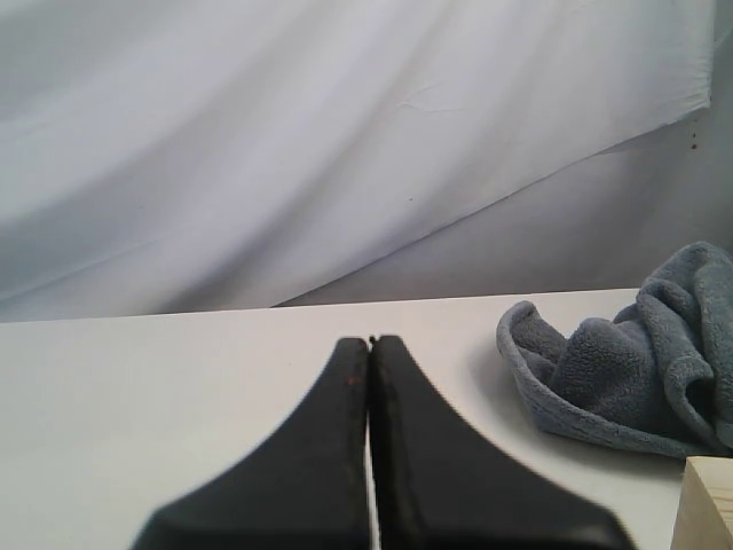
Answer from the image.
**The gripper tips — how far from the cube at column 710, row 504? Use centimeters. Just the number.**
14.2

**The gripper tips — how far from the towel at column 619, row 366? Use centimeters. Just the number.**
26.1

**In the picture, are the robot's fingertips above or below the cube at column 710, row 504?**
above

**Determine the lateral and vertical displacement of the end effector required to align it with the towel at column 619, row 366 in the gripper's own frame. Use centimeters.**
14.7 to the right, then 10.9 down

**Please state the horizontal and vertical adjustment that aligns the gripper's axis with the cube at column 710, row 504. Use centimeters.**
11.3 to the right, then 7.3 down

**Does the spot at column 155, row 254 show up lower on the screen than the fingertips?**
no

